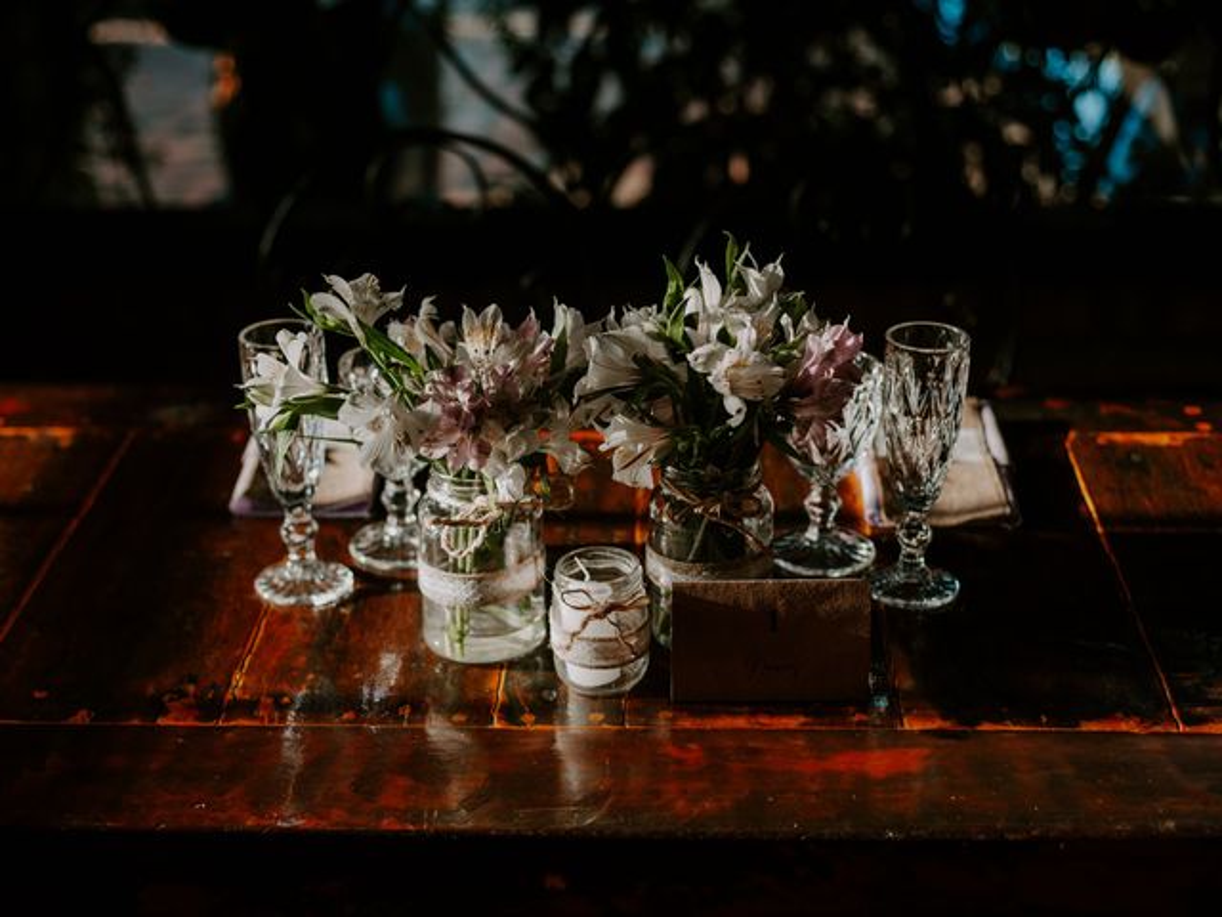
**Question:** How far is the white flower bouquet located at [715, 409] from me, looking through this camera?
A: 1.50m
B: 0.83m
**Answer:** A

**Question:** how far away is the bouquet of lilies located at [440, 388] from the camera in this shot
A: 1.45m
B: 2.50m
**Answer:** A

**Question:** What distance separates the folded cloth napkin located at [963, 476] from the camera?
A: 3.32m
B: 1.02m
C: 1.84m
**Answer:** C

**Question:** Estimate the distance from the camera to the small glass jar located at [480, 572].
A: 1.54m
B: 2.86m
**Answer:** A

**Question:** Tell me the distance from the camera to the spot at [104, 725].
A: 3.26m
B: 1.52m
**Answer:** B

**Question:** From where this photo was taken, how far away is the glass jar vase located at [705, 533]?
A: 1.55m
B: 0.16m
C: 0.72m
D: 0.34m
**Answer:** A

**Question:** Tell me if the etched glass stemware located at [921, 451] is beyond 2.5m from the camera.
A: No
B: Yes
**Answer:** A

